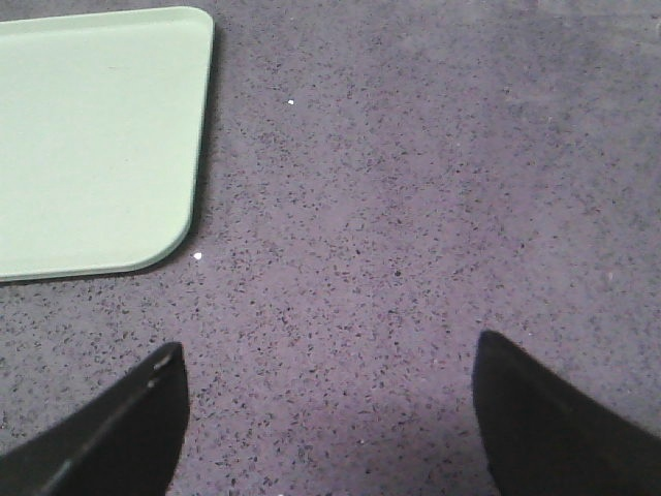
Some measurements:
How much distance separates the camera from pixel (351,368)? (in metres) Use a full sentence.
Pixel (351,368) sits 0.257 m from the camera.
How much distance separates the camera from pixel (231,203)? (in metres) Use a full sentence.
Pixel (231,203) sits 0.325 m from the camera.
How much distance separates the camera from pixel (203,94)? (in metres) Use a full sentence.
Pixel (203,94) sits 0.372 m from the camera.
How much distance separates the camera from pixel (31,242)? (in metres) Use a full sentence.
Pixel (31,242) sits 0.314 m from the camera.
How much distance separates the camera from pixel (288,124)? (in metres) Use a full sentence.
Pixel (288,124) sits 0.366 m from the camera.
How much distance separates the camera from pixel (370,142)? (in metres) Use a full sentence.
Pixel (370,142) sits 0.350 m from the camera.
